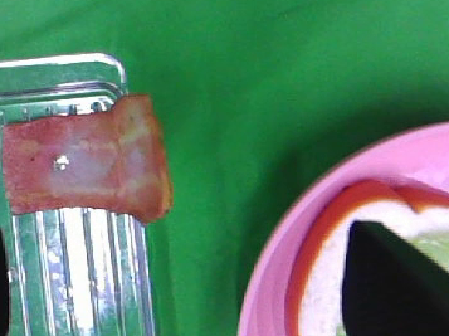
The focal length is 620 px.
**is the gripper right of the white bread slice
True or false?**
false

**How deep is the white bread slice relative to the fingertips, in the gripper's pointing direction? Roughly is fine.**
Approximately 0.13 m.

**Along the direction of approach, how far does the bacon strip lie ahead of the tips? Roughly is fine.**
Estimated 0.15 m.

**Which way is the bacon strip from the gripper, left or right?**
Going by the photo, left.

